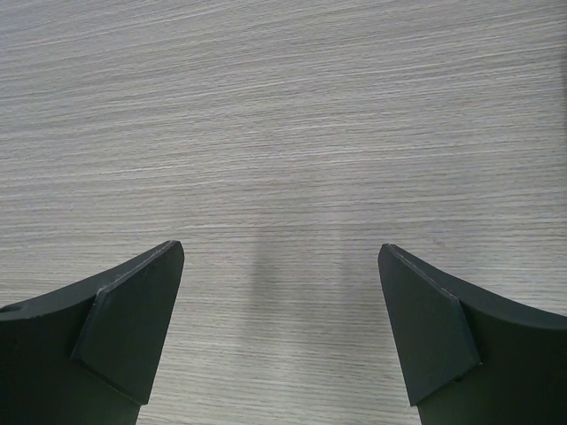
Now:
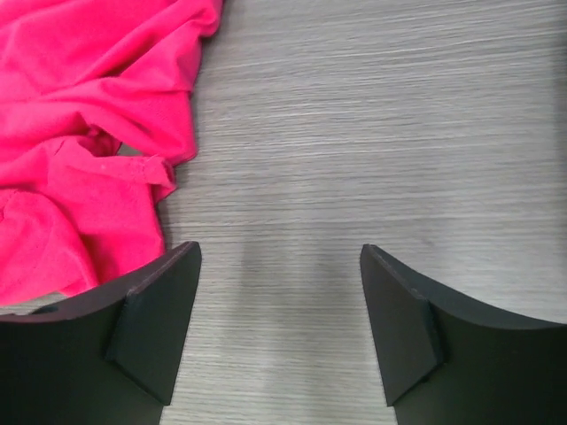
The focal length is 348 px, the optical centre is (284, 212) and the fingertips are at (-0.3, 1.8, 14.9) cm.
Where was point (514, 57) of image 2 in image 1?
[523, 70]
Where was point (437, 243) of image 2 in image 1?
[447, 244]
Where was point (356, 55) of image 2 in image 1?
[372, 72]
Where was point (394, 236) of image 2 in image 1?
[406, 237]
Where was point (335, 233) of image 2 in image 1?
[349, 234]
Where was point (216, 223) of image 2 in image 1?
[242, 224]
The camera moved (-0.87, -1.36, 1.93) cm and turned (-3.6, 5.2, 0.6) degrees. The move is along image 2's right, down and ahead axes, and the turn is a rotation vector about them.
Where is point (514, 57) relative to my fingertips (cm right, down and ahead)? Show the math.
In image 1: (523, 70)
Lens distortion: small
With the camera's turn undone = (523, 70) rotated by (3.6, -5.2, -0.6) degrees = (483, 50)
Parallax in x = 483 - 514 = -31 px
Pixels from centre = 483 - 284 = 199 px
Depth = (focal length * move right - pixels from centre * move ahead) / parallax = (348 * (-0.87) - 199 * 1.93) / (-31) = (-302.76 - 384.07) / (-31) = -686.83 / (-31) = 22.2 cm
Right of the camera: about 14.8 cm
Down from the camera: about -10.0 cm
From the fingertips = (right, down, depth) - fingertips = (14.8, -10.0, 22.2) - (-0.3, 1.8, 14.9) = (15.1, -11.8, 7.3) cm
If I closed now, would that point be between the fingertips? no
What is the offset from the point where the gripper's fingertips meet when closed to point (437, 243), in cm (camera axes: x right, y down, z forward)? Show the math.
In image 1: (447, 244)
Lens distortion: small
With the camera's turn undone = (447, 244) rotated by (3.6, -5.2, -0.6) degrees = (410, 220)
Parallax in x = 410 - 437 = -27 px
Pixels from centre = 410 - 284 = 126 px
Depth = (focal length * move right - pixels from centre * move ahead) / parallax = (348 * (-0.87) - 126 * 1.93) / (-27) = (-302.76 - 243.18) / (-27) = -545.94 / (-27) = 20.2 cm
Right of the camera = (x - centre x) * depth / focal length = (437 - 284) * 20.2 / 348 = 8.9 cm
Down from the camera = (y - centre y) * depth / focal length = (243 - 212) * 20.2 / 348 = 1.8 cm
From the fingertips = (right, down, depth) - fingertips = (8.9, 1.8, 20.2) - (-0.3, 1.8, 14.9) = (9.2, 0.0, 5.3) cm
If I closed now, would that point be between the fingertips? no
